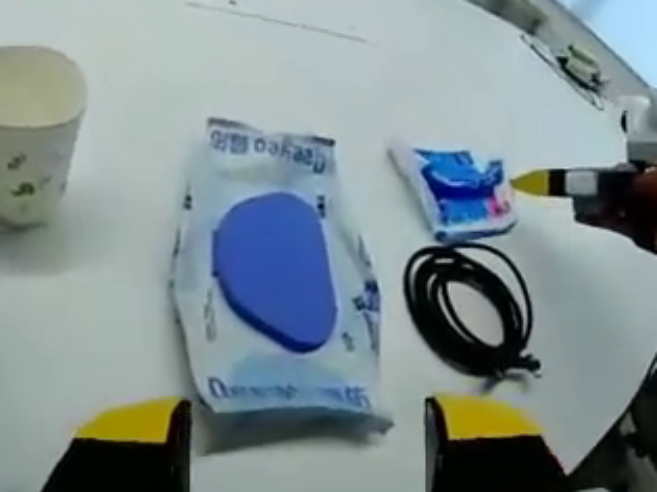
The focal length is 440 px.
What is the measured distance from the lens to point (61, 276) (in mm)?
198

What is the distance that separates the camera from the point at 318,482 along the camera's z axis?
198mm

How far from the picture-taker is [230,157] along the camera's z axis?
287mm

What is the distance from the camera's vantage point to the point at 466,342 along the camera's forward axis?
0.932ft

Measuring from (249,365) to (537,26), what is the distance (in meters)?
2.820

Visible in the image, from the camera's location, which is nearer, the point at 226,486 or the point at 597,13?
the point at 226,486

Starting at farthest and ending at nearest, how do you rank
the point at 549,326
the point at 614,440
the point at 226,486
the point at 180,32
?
the point at 614,440, the point at 180,32, the point at 549,326, the point at 226,486

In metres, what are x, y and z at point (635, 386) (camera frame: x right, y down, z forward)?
(0.327, 0.157, 0.371)

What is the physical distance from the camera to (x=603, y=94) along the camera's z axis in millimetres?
1502

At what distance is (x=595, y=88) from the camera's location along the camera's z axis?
1432mm

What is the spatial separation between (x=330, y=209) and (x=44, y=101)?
19.8 centimetres

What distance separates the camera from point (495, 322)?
330mm

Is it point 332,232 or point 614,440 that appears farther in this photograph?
point 614,440

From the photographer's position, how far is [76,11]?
33.5 centimetres

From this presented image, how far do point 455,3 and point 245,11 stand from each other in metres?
0.943

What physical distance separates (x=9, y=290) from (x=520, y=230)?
44.6 cm

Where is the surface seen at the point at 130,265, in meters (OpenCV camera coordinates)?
(-0.107, 0.012, 0.223)

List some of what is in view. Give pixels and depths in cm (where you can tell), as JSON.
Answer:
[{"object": "paper cup", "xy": [23, 130], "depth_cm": 14.7}, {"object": "wet-wipe pack", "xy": [274, 286], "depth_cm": 24.5}, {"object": "coiled black cable", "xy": [470, 303]}, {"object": "small blue packet", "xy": [459, 188], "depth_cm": 38.0}]
